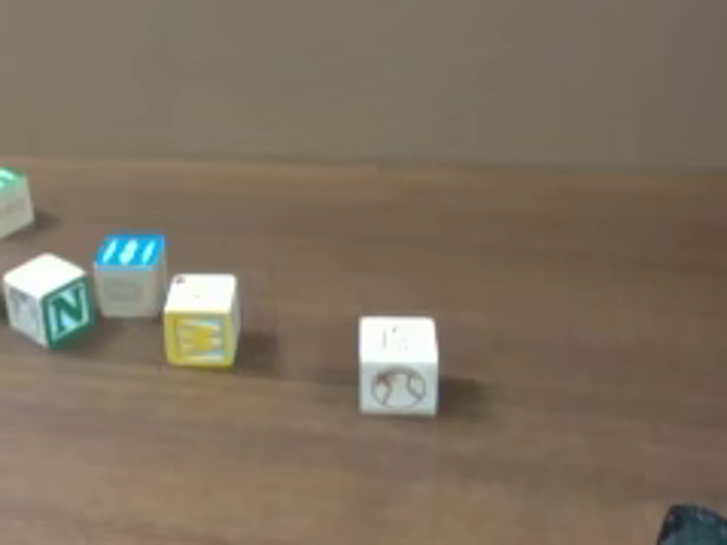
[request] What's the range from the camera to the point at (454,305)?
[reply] about 49.2 centimetres
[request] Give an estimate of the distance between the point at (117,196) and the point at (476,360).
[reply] about 26.0 centimetres
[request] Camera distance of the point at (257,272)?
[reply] about 51.9 centimetres
